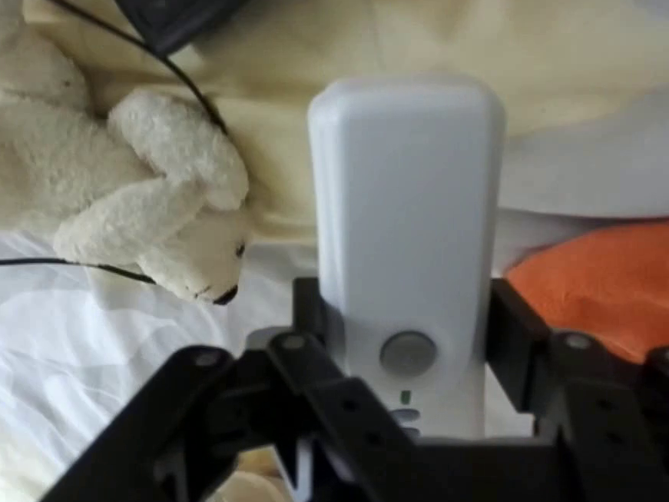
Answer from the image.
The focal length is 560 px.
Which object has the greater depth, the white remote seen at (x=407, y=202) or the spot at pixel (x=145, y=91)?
spot at pixel (x=145, y=91)
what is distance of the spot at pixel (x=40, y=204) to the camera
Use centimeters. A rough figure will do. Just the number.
26
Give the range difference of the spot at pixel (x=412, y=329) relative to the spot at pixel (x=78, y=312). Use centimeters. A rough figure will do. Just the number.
-29
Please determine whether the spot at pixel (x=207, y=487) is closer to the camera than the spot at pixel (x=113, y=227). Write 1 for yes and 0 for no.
1
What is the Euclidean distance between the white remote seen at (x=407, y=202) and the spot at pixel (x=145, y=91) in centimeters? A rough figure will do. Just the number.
18
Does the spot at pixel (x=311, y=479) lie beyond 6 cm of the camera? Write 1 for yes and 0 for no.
1
